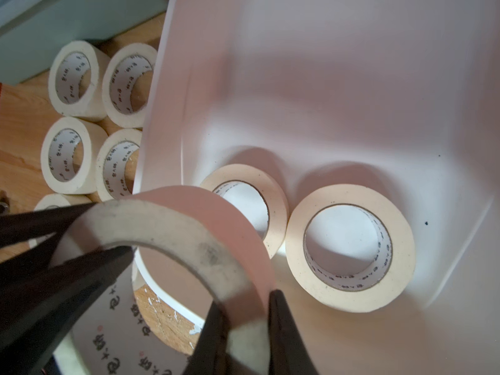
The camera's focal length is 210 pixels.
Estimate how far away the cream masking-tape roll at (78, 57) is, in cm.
33.4
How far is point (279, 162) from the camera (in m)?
0.269
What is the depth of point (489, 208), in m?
0.202
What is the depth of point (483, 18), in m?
0.206
